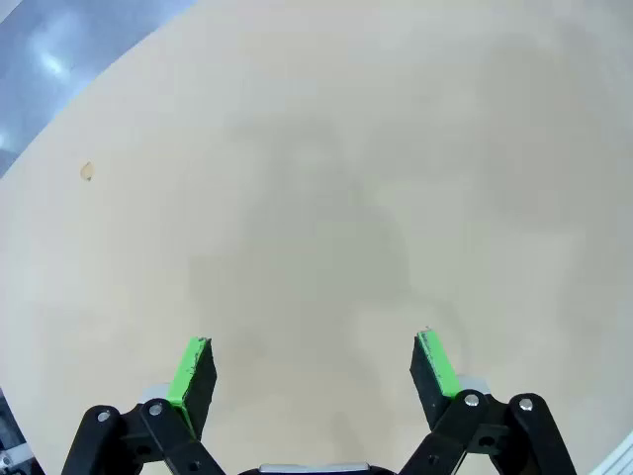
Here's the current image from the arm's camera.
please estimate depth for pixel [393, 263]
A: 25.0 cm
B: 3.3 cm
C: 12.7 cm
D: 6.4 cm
A

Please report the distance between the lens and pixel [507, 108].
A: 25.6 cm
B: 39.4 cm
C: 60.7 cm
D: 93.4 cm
A

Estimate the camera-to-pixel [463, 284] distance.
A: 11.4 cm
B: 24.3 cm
B

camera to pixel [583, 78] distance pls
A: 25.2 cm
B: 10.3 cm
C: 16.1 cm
A

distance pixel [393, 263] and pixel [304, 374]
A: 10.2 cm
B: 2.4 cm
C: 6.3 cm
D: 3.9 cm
A

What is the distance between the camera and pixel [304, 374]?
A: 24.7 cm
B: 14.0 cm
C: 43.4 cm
A

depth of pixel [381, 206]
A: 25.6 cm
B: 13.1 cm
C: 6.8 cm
A

